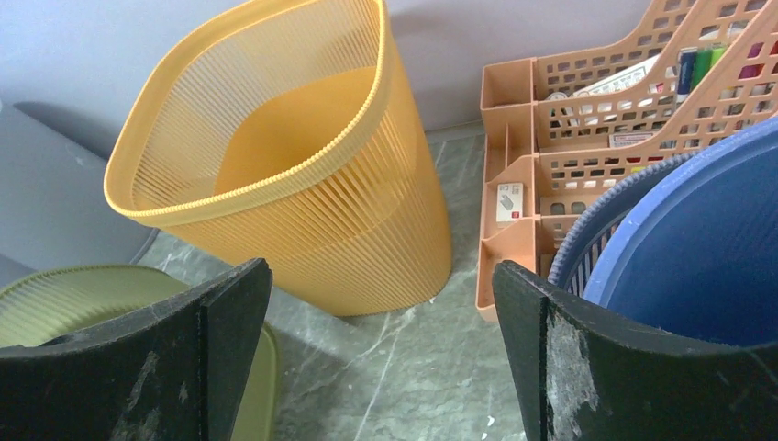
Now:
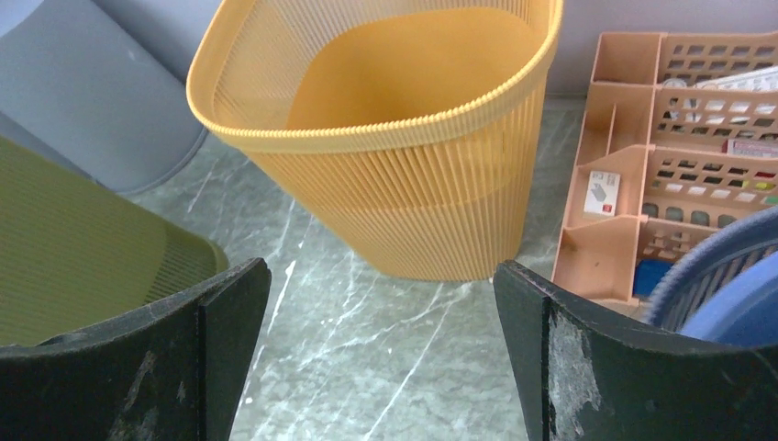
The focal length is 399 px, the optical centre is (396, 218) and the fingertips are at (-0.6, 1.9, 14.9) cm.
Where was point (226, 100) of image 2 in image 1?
[147, 188]
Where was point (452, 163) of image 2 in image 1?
[351, 194]
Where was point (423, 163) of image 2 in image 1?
[327, 199]
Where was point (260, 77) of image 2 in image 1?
[180, 163]
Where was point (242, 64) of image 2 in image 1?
[159, 155]
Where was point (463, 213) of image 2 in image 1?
[377, 239]
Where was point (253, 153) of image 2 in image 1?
[172, 227]
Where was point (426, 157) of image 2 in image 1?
[328, 193]
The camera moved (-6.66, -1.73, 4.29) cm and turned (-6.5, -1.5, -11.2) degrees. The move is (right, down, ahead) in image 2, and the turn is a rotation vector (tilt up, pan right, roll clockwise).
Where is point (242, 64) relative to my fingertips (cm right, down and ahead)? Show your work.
Same point in image 1: (159, 155)
Lens distortion: small
Corrected for the turn = (159, 155) rotated by (6.5, 1.5, 11.2) degrees = (187, 64)
Parallax in x = 187 - 242 = -55 px
Pixels from centre = 187 - 396 = -209 px
Depth = (focal length * move right - pixels from centre * move ahead) / parallax = (399 * (-6.66) - (-209) * 4.29) / (-55) = (-2657.34 - (-896.61)) / (-55) = -1760.73 / (-55) = 32.0 cm
Right of the camera = (x - centre x) * depth / focal length = (242 - 396) * 32.0 / 399 = -12.4 cm
Down from the camera = (y - centre y) * depth / focal length = (64 - 218) * 32.0 / 399 = -12.4 cm
Offset = (right, down, depth) - fingertips = (-12.4, -12.4, 32.0) - (-0.6, 1.9, 14.9) = (-11.8, -14.3, 17.1) cm
Would the fingertips close on that exact spot? no
